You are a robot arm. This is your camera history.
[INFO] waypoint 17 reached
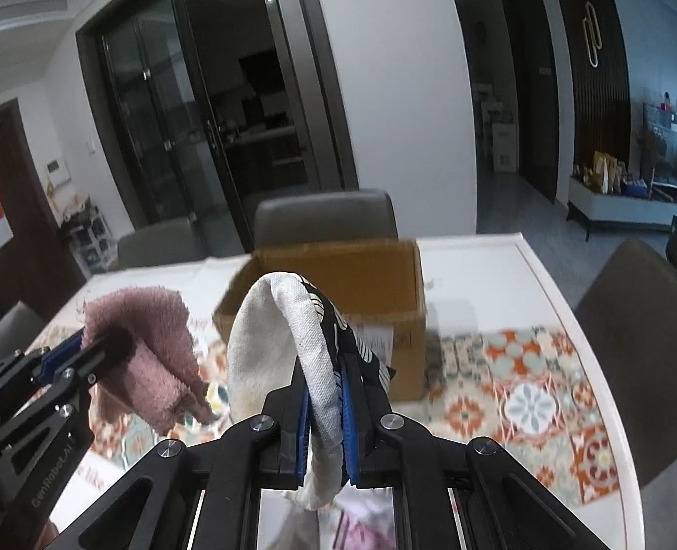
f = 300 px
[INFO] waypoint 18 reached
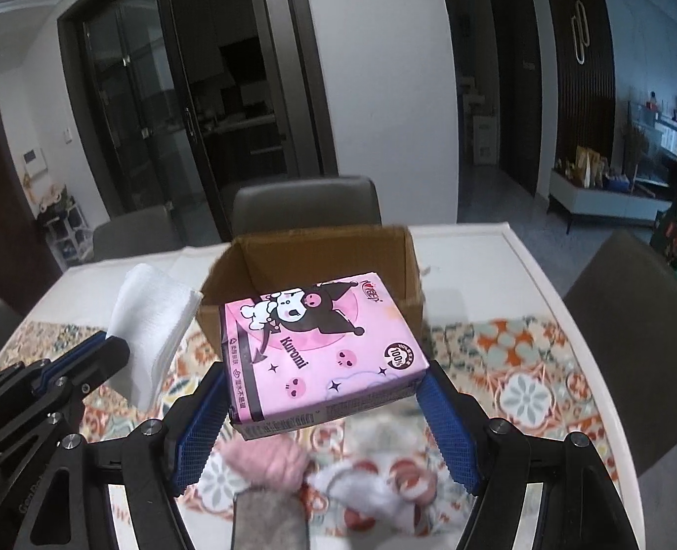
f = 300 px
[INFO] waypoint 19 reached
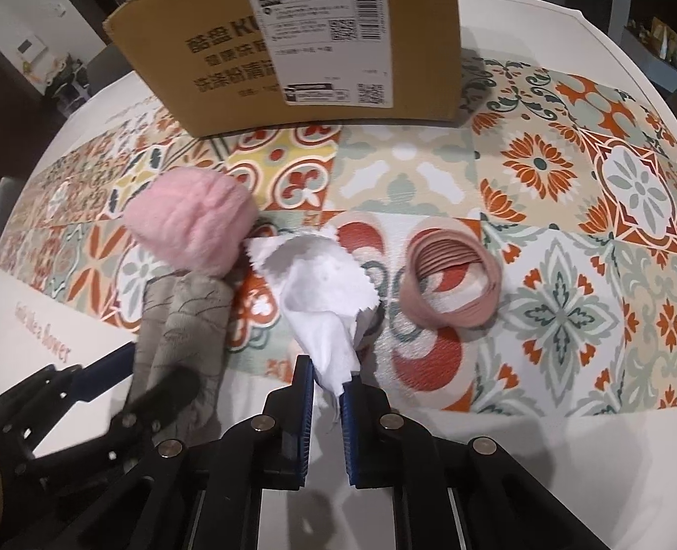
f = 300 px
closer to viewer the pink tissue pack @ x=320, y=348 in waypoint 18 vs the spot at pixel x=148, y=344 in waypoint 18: pink tissue pack @ x=320, y=348 in waypoint 18
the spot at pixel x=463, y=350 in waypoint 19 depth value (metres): 0.13
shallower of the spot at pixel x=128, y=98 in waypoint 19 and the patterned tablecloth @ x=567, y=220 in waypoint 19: patterned tablecloth @ x=567, y=220 in waypoint 19
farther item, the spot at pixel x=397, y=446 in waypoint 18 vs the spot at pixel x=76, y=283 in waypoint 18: spot at pixel x=76, y=283 in waypoint 18
